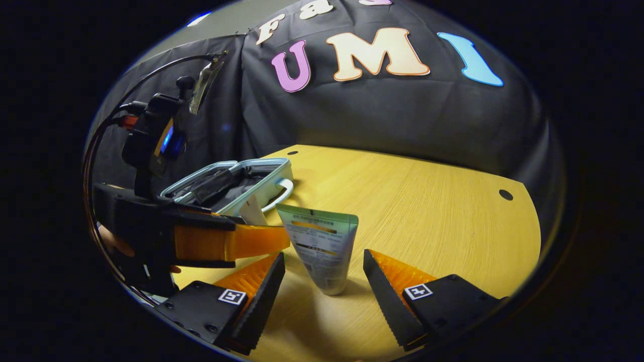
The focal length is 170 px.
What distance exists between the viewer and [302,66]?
53.2 cm

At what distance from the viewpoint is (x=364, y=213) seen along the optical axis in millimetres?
317

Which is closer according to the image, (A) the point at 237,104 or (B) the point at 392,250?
(B) the point at 392,250

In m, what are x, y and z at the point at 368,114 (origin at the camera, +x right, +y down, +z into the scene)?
(0.173, -0.306, 0.541)

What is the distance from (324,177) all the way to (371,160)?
190 millimetres

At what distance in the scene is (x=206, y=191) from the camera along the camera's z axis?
381 mm

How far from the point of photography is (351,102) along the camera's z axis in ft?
1.793

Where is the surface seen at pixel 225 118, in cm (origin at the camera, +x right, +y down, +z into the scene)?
(-66.7, -52.1, 86.5)

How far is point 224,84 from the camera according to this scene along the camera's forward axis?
2.487 feet

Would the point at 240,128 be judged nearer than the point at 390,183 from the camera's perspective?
No

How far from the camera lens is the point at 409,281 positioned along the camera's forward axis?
80 millimetres

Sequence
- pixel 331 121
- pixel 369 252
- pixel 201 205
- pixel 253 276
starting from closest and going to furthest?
pixel 253 276 < pixel 369 252 < pixel 201 205 < pixel 331 121

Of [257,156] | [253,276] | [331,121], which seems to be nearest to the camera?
[253,276]

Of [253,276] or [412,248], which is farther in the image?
[412,248]

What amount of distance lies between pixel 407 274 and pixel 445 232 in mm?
206

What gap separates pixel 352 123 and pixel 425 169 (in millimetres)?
346

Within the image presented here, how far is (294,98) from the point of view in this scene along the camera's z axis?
68.3 centimetres

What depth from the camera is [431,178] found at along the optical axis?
37.9cm

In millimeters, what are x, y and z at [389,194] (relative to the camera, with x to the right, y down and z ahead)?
(157, 23, 357)

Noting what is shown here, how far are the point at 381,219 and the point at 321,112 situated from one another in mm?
585

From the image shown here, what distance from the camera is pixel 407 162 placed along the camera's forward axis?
1.611 feet

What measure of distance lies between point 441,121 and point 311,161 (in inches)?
20.32

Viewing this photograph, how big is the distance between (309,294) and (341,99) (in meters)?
0.691
